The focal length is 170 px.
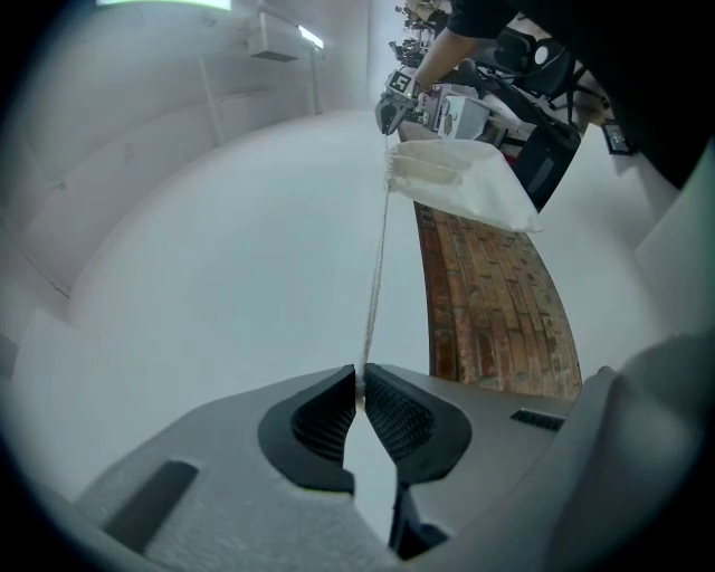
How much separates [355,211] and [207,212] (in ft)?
1.43

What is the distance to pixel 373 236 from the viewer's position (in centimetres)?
33.1

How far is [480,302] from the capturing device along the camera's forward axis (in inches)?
16.52

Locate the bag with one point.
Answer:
(463, 184)

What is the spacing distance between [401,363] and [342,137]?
1169 mm

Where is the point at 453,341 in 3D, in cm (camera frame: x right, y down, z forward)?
(23.3, 14.1, 36.3)

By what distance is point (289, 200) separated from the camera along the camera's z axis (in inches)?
15.70

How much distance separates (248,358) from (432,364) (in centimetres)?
35.4

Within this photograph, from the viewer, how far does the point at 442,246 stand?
1.768 feet

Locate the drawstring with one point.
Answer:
(377,279)

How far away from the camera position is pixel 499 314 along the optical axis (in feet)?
1.30

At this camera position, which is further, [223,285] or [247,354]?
[223,285]

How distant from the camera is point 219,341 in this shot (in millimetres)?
196

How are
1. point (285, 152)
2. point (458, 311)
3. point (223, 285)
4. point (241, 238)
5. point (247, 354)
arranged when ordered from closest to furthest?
point (247, 354), point (223, 285), point (241, 238), point (458, 311), point (285, 152)

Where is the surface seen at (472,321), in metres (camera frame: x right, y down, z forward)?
(0.305, 0.101, 0.390)

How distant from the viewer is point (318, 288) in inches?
10.08

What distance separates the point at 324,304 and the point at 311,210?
0.820ft

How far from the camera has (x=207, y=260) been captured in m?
0.28

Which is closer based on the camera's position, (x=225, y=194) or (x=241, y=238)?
(x=241, y=238)
